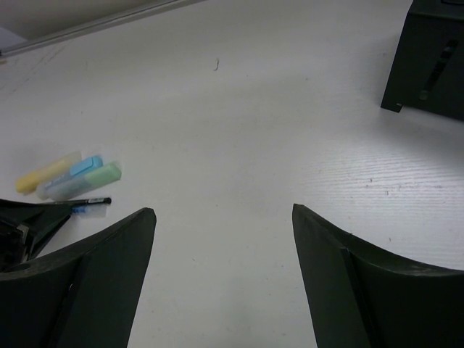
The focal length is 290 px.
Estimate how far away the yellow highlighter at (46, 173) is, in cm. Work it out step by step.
True size ≈ 11.4 cm
Edges: (17, 189), (81, 155)
Size in pixels = √((81 − 17)² + (189 − 155)²) = 72 px
Depth = focal length × true size / size in pixels = 290 × 11.4 / 72 = 45.9 cm
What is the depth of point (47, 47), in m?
0.54
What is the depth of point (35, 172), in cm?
43.4
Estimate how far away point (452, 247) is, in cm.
24.9
